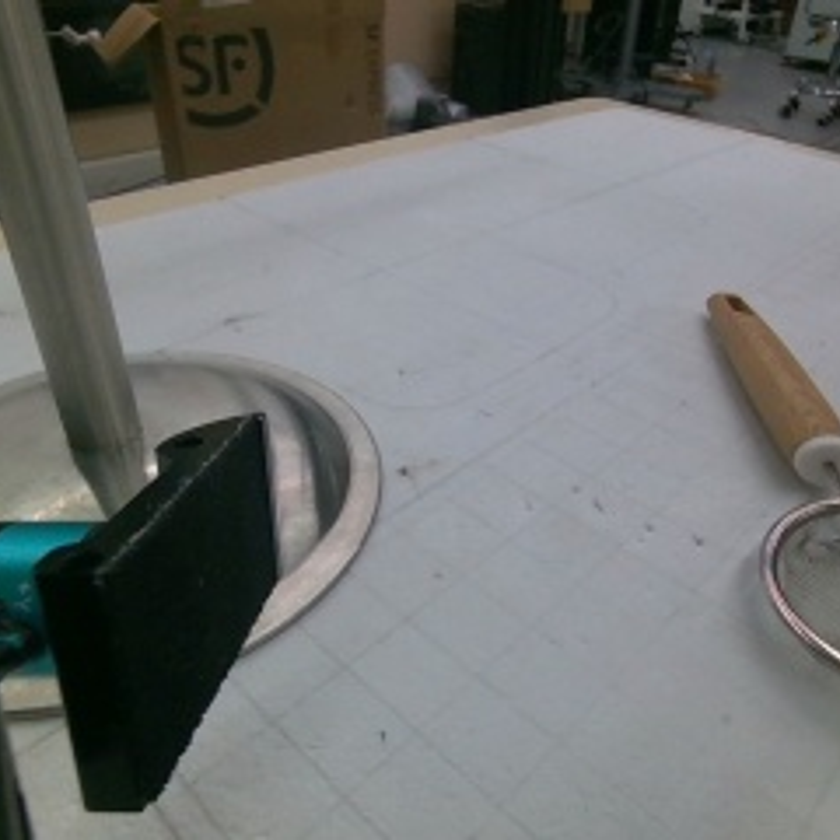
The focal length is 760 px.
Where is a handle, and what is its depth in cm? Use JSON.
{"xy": [810, 439], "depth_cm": 23.1}
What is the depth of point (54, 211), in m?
0.171
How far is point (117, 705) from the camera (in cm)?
6.5
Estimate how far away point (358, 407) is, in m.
0.263
